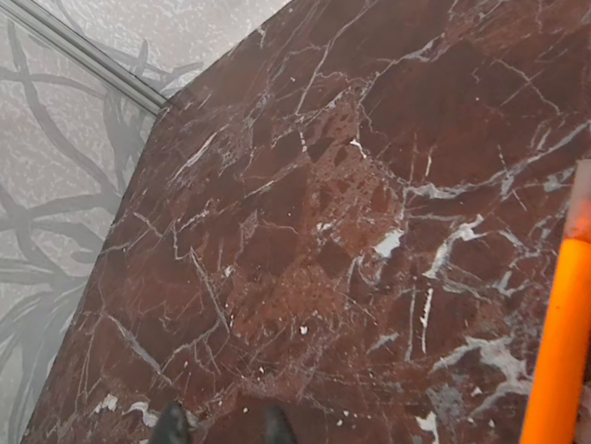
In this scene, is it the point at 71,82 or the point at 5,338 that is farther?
the point at 71,82

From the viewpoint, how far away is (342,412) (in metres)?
0.311

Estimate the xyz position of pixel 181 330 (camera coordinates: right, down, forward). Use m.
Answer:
(-0.105, 0.090, 0.482)

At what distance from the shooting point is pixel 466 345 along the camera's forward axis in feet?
0.901

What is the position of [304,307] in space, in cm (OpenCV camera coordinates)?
(0.3, 5.2, 37.0)

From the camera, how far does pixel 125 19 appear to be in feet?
2.577

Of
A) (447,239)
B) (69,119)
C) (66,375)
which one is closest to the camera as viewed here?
(447,239)

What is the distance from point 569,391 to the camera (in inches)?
8.88

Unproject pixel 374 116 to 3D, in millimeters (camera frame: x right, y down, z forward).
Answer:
(59, -77, 407)

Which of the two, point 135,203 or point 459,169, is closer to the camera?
point 459,169

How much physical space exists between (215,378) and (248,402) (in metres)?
0.050

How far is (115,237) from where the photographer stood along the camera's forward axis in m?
0.742

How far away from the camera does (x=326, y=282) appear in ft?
1.199

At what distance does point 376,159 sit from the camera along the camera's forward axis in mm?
384

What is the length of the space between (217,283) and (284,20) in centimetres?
33.3

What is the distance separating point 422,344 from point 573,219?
0.093 meters

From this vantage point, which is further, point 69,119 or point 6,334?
point 69,119

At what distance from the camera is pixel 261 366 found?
0.379 meters

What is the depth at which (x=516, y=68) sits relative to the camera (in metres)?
0.324

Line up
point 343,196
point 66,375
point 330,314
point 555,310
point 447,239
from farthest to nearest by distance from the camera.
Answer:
point 66,375
point 343,196
point 330,314
point 447,239
point 555,310

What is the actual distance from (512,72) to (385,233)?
0.118m

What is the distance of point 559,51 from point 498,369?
6.58 inches

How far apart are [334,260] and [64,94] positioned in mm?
662
